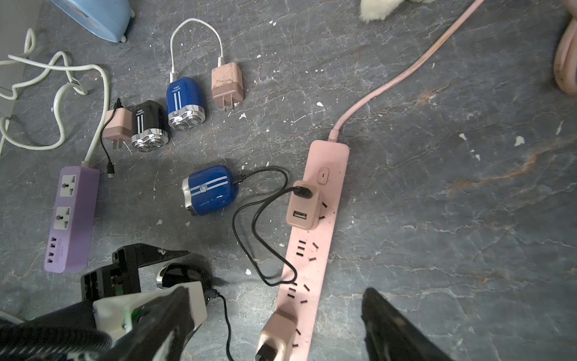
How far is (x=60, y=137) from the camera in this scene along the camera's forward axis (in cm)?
38.8

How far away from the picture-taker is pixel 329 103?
0.270m

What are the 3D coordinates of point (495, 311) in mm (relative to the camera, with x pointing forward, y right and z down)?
(195, 210, 117)

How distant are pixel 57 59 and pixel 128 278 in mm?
537

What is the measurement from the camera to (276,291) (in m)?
0.252

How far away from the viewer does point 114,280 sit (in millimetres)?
193

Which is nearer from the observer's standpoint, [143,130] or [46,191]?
[143,130]

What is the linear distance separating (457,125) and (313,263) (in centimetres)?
21.6

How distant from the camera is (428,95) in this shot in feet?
0.784

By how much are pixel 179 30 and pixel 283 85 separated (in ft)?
0.761

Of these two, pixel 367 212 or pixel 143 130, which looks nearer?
pixel 367 212

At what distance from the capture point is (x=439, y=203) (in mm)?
219

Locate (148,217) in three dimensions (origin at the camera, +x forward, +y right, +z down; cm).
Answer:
(32.0, -20.5, 5.4)

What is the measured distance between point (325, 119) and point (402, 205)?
135 millimetres

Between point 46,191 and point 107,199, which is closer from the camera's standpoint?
point 107,199

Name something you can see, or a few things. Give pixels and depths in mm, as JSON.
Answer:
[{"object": "pink power strip", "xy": [331, 155], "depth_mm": 229}]

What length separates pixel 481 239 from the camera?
20.5 cm

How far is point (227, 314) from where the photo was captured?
10.38 inches
